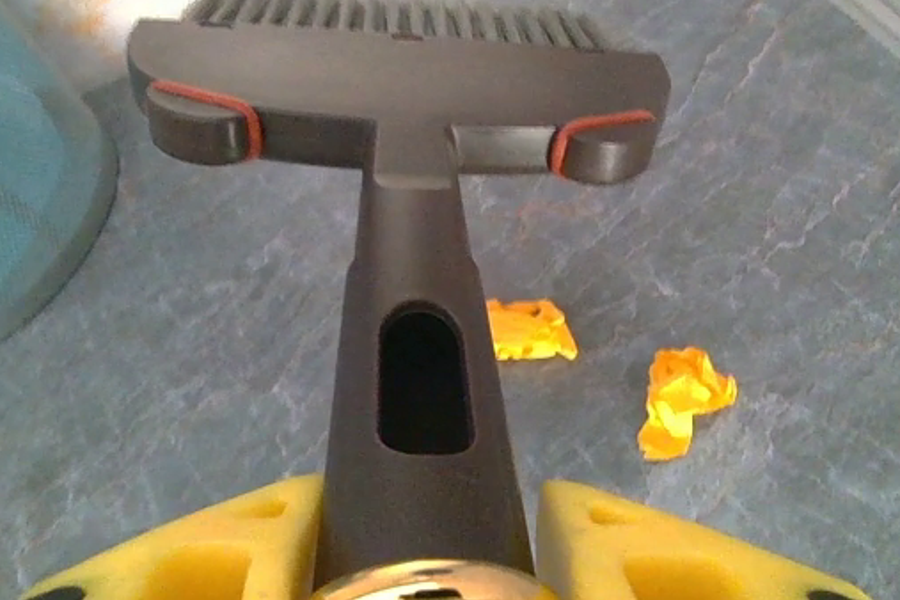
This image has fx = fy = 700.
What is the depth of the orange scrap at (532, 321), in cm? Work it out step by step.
Real size ≈ 2.6 cm
Edge pixels: (532, 300), (532, 359)
Apparent size = 359 - 300 = 59 px
Distance = focal length * real size / apparent size = 700 * 2.6 / 59 = 30.8 cm
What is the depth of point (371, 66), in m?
0.175
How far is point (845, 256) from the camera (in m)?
0.306
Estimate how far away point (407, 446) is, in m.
0.086
